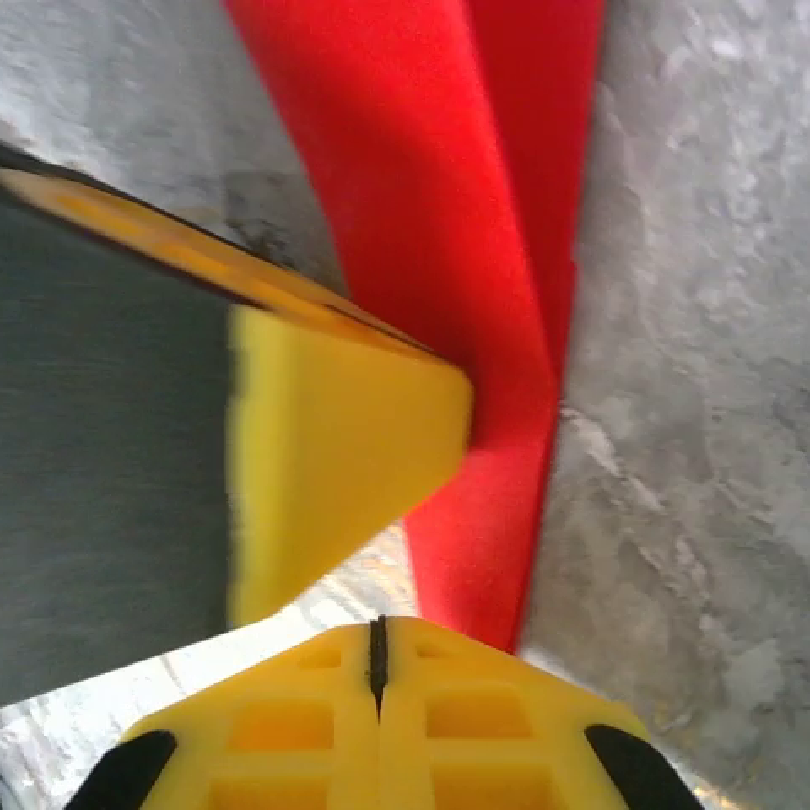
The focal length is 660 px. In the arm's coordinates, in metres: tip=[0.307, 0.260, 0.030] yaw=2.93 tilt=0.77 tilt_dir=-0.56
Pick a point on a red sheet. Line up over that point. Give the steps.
Red sheet: at (437, 113)
Spot straight below the gripper: (444, 612)
Offset right in the picture ≈ 0.002 m
Offset up in the picture ≈ 0.073 m
Picture right, in the arm's axes = (cos(yaw), sin(yaw)) = (cos(2.93), sin(2.93)) = (-0.978, 0.210)
Picture up, in the arm's axes = (-sin(yaw), cos(yaw)) = (-0.210, -0.978)
Move = offset right × picture right + offset up × picture up = 0.002 × (-0.978, 0.210) + 0.073 × (-0.210, -0.978) = (-0.017, -0.071) m
Goal = tip + move = (0.307, 0.260) + (-0.017, -0.071) = (0.290, 0.189) m
Length of the move = √((-0.017)² + (-0.071)²) = 0.073 m
Lined up already (within 0.02 m)? 0.073 ≥ 0.02, so no
